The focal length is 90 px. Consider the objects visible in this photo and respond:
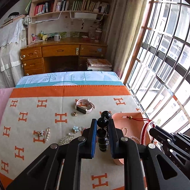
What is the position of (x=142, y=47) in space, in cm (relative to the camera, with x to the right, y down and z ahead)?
(50.0, -51.4, 76.3)

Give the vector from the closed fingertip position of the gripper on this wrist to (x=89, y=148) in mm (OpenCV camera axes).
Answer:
(-14, 7, -58)

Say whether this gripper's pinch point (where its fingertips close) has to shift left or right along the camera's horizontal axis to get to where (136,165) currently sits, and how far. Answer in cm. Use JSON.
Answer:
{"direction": "right", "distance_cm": 1.9}

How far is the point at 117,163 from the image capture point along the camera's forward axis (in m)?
0.201

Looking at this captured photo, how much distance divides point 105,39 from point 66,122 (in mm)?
1229

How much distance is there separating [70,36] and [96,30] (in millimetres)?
521

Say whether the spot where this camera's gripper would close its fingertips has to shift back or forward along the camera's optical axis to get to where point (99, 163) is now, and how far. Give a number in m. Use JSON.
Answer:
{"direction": "forward", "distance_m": 0.080}

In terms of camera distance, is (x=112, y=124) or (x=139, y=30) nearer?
(x=112, y=124)

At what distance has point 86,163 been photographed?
20.5cm

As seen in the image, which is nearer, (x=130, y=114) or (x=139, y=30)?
(x=130, y=114)

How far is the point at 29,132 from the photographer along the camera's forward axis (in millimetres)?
236

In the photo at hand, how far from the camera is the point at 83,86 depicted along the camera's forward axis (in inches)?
17.71

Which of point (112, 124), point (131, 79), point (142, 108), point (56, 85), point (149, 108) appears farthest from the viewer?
point (131, 79)

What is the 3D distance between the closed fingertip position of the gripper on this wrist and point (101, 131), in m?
0.014

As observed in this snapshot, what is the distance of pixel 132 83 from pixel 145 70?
0.823ft

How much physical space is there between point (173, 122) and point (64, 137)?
0.700m

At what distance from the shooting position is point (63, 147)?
72 mm

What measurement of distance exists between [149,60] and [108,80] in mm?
542

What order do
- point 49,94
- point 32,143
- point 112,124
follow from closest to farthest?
point 112,124 < point 32,143 < point 49,94

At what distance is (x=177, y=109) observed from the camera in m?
0.422

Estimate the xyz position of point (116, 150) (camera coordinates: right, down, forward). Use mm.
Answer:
(18, 48, 66)

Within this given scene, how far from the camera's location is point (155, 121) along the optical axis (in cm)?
64.1

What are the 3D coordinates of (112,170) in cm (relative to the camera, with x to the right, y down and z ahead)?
(4.8, 22.1, 19.1)

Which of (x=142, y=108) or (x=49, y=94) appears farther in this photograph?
(x=142, y=108)

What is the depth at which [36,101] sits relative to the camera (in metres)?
0.339

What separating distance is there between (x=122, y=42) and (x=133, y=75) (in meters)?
0.428

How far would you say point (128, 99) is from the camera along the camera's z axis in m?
0.422
